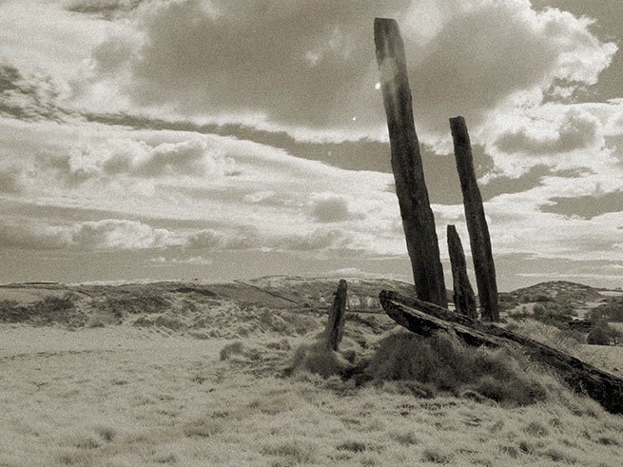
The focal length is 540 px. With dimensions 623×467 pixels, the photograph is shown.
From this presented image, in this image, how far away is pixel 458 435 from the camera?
6.61 metres

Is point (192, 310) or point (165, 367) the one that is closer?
point (165, 367)

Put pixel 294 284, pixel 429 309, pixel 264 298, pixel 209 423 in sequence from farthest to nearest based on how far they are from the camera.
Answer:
pixel 294 284
pixel 264 298
pixel 429 309
pixel 209 423

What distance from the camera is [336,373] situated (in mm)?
10174

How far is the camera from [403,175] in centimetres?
1201

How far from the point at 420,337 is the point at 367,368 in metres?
1.13

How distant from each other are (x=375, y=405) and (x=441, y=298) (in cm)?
461

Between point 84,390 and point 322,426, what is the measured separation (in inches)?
199

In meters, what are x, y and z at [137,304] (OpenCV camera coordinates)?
(-9.62, 3.95, 29.24)

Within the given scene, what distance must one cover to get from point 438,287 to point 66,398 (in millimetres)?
7736

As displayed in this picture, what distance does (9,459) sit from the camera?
564 cm

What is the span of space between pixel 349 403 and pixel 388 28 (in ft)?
28.1

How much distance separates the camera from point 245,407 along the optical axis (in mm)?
8223

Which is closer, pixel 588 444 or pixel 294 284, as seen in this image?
pixel 588 444

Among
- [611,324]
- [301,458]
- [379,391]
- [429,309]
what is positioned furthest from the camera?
[611,324]

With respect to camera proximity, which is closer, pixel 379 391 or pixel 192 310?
pixel 379 391

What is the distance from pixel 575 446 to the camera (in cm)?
657

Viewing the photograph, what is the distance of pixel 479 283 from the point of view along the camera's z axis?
638 inches

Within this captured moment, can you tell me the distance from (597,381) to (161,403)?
22.9 ft

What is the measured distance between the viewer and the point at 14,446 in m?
6.09

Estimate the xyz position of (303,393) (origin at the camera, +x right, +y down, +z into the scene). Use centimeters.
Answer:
(-13, 265, 891)

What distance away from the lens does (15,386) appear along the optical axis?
994 centimetres

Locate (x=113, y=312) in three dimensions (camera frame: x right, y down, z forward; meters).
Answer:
(-10.10, 4.03, 26.97)
